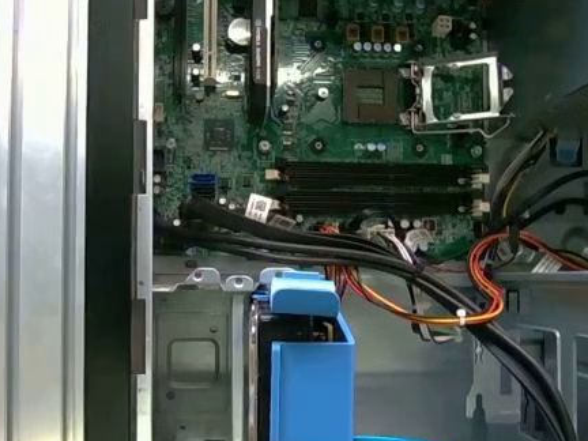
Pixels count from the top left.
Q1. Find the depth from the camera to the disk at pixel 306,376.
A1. 123 mm

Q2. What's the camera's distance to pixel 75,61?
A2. 395 mm

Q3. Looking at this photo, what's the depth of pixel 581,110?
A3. 360 mm

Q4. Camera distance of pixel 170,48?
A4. 387 mm

